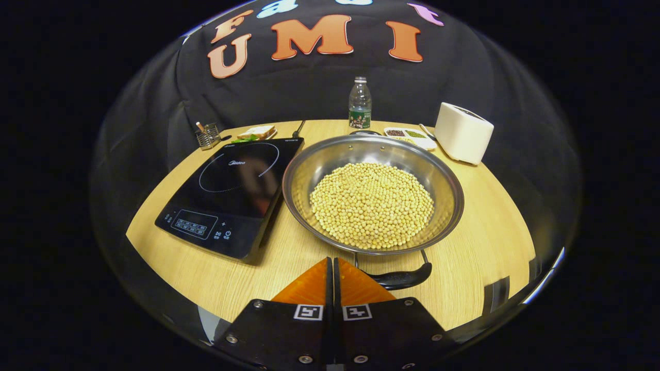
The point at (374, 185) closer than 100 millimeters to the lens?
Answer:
No.
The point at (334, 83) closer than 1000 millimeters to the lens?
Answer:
Yes.
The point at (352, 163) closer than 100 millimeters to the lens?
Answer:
No.
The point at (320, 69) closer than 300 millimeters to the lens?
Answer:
No.
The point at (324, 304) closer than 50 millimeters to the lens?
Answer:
No.
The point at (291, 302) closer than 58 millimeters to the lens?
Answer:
No.
